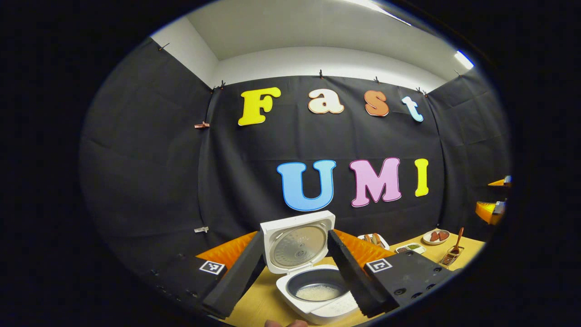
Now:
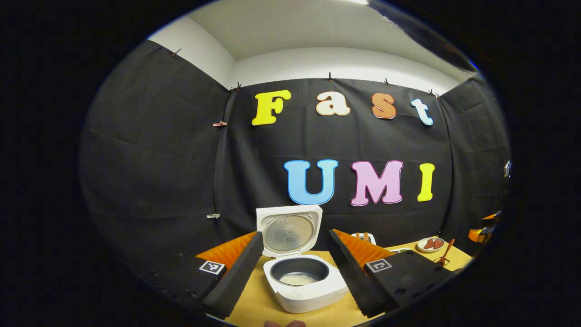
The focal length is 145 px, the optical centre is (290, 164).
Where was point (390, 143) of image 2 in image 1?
[385, 140]
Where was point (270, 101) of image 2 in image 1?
[258, 99]
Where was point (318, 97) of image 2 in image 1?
[310, 94]
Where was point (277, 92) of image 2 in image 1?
[265, 90]
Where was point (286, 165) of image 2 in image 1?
[279, 168]
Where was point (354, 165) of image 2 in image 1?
[352, 164]
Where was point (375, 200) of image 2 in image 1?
[375, 200]
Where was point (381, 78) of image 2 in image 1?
[371, 76]
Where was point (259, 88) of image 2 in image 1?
[245, 86]
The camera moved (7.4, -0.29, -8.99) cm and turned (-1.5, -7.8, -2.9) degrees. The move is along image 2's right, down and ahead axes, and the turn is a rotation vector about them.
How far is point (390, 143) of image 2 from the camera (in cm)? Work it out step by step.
Same point in image 1: (385, 140)
Lens distortion: too large to triangulate
Depth: about 78.7 cm
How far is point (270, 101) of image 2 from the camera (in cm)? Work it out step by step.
Same point in image 1: (258, 99)
Lens distortion: too large to triangulate
Depth: about 100.0 cm
